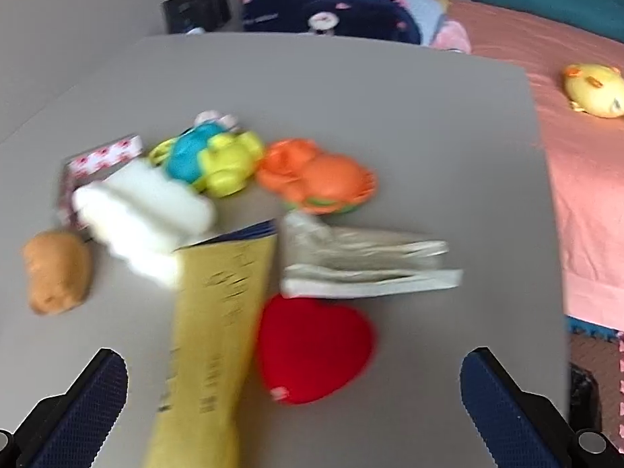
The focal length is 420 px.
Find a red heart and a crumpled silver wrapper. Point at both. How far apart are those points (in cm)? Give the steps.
Red heart: pixel (314, 351), depth ≈ 15.2 cm
Crumpled silver wrapper: pixel (361, 263), depth ≈ 17.7 cm
Offset in the image plane ≈ 3.8 cm
Depth offset = 17.7 - 15.2 = 2.5 cm
Total distance = √(offset in the image plane² + depth offset²) = √(3.8² + 2.5²) = 4.5 cm
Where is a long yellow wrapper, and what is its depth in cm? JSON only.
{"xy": [206, 398], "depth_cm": 13.1}
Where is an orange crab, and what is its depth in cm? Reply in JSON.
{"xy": [318, 176], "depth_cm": 21.1}
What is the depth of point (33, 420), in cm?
7.0
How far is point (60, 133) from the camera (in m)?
0.336
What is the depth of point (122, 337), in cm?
18.4
